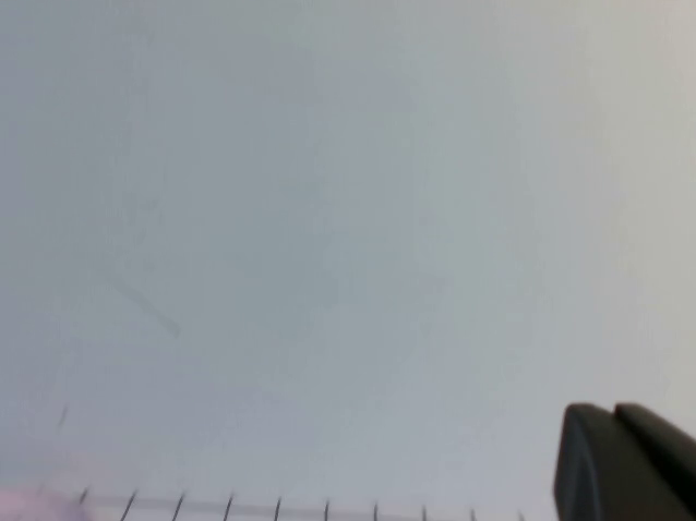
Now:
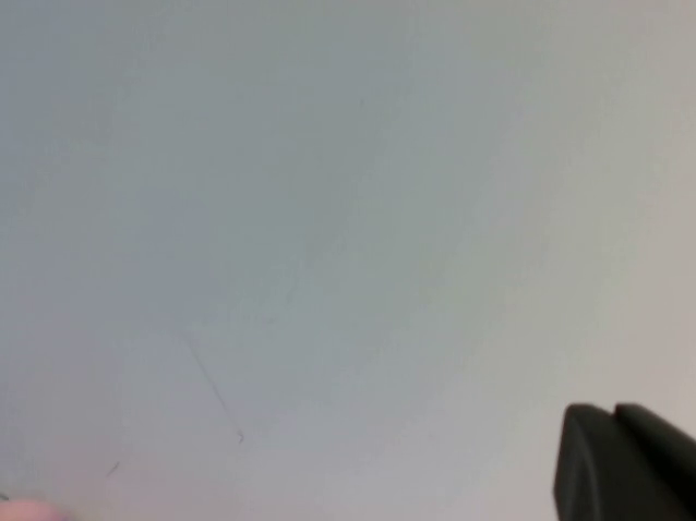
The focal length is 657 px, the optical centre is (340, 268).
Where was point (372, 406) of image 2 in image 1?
[280, 232]
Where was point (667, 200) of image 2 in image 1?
out of view
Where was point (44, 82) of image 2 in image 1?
out of view
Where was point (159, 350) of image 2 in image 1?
[53, 265]
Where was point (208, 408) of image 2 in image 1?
[126, 304]
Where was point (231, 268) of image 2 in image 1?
[90, 148]
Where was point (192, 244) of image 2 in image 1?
[41, 139]
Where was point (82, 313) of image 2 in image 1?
out of view
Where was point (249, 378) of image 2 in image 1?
[153, 256]
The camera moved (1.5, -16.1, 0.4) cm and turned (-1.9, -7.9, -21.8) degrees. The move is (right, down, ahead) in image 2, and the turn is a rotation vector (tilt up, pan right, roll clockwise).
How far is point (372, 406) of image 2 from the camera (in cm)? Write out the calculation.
Same point in image 1: (280, 232)
Lens distortion: small
Corrected for the turn = (280, 232) rotated by (1.9, 7.9, 21.8) degrees = (390, 208)
Shift in y = 208 - 406 = -198 px
Pixels from centre = 208 - 268 = -60 px
Depth = (focal length × move down - pixels from centre × move ahead) / shift = (657 × (-16.1) - (-60) × 0.4) / (-198) = (-10577.7 - (-24)) / (-198) = -10553.7 / (-198) = 53.3 cm
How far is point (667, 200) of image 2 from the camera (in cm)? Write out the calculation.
Same point in image 1: out of view, so can't triangulate
Depth ≈ 46.5 cm
